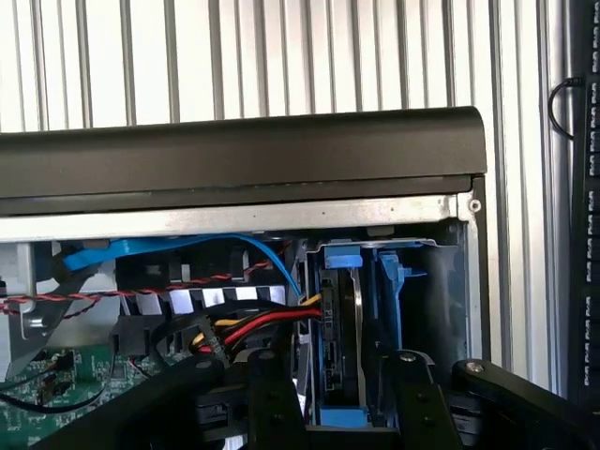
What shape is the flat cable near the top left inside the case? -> A long, flat ribbon
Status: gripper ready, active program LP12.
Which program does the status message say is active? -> The active program is LP12.
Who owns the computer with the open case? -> Can't tell from the photo
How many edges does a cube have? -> A cube has twelve edges.
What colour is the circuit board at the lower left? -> Green
How far from the camera would you say the spot at pixel [18, 241] is? -> 16 cm.
